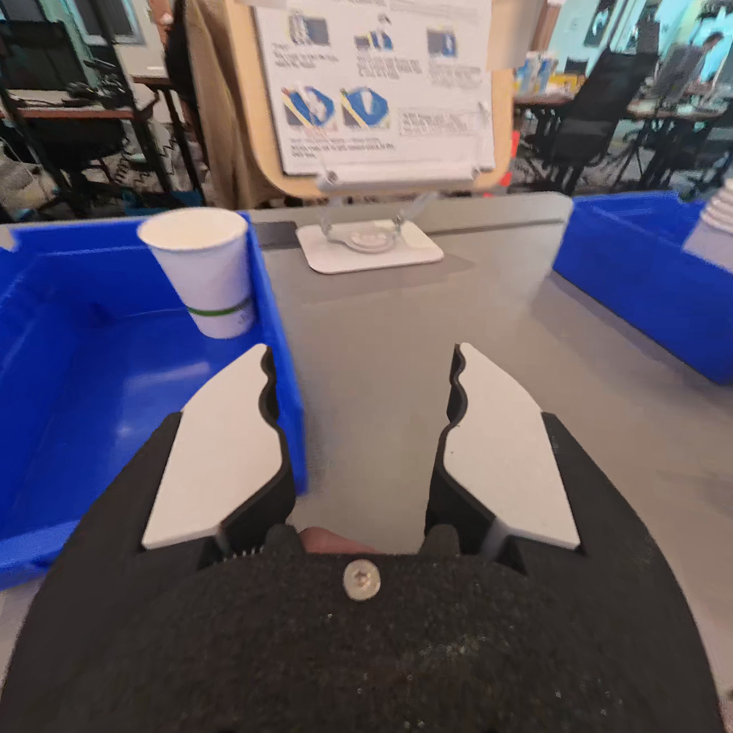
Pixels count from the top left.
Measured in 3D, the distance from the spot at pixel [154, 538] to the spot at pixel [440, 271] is forty-nine centimetres.
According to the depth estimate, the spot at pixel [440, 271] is forty-eight centimetres from the camera.
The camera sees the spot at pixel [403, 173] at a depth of thirty-seven centimetres.
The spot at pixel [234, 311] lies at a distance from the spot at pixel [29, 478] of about twenty centimetres.
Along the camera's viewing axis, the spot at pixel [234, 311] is thirty-two centimetres out.
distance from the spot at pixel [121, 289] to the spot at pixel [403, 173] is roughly thirty-five centimetres
